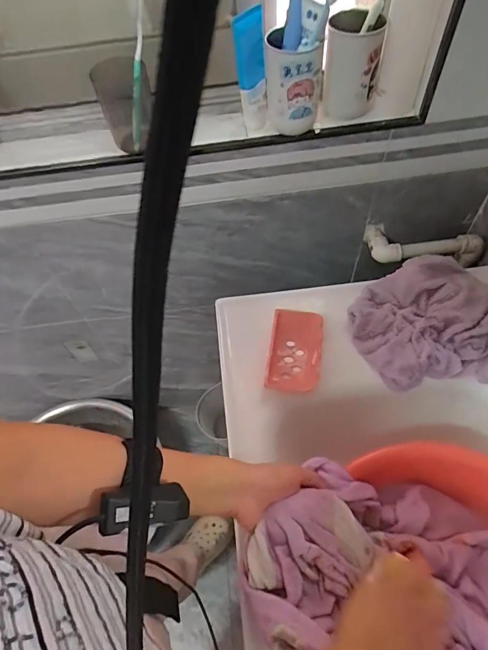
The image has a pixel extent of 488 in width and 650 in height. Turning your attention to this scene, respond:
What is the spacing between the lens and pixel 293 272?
0.93 m

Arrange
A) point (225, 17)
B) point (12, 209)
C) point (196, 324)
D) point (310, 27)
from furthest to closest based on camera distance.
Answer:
1. point (196, 324)
2. point (12, 209)
3. point (225, 17)
4. point (310, 27)

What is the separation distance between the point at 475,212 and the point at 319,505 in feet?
2.12

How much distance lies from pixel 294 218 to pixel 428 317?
1.031 ft

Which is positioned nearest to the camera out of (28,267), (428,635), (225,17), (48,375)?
(428,635)

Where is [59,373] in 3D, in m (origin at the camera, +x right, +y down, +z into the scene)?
(-0.535, 0.140, 1.209)

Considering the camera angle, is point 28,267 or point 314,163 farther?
point 28,267

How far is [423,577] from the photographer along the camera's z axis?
444mm

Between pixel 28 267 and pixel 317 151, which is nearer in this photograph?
pixel 317 151

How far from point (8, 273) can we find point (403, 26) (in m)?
0.77

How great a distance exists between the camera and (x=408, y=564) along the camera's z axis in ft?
1.50

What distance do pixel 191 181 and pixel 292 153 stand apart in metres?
0.17

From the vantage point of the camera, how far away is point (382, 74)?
23.17 inches

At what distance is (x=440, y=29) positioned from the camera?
53.9cm

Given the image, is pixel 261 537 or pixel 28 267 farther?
pixel 28 267

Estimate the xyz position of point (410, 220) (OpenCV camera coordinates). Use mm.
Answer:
(321, -201, 803)

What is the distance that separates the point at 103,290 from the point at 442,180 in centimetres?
69.8

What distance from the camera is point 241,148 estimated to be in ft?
2.14

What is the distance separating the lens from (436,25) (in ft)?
1.76

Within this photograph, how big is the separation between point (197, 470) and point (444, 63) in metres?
0.60

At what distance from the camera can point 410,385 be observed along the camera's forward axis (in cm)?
58.1

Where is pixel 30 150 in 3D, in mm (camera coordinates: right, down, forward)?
(-355, -290, 694)

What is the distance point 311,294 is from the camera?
2.245ft
